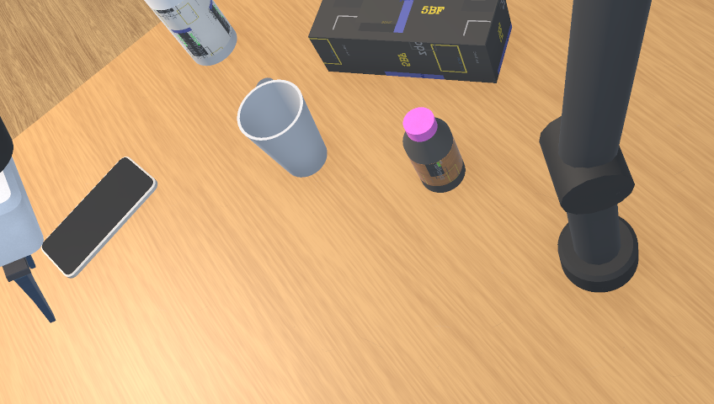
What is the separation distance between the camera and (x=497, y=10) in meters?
0.791

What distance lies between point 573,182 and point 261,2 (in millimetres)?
605

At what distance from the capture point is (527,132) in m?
0.788

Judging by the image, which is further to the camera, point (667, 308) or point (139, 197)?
point (139, 197)

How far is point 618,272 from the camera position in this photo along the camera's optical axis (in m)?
0.659

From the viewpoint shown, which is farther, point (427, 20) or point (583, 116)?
point (427, 20)

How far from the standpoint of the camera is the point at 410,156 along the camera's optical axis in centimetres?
73.7

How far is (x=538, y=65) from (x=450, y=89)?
0.096m

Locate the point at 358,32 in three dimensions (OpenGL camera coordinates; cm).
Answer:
(0.1, 18.4, -83.3)

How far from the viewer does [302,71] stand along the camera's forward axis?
925 millimetres

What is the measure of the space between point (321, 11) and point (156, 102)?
261 mm

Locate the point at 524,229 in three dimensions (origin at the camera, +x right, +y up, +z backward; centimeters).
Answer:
(16.1, -2.6, -74.1)

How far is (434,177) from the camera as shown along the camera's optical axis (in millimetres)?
759

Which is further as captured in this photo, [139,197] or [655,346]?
[139,197]

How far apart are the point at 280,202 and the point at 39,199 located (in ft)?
1.114

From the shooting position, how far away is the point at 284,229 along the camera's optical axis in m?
0.831

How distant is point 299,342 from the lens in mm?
764

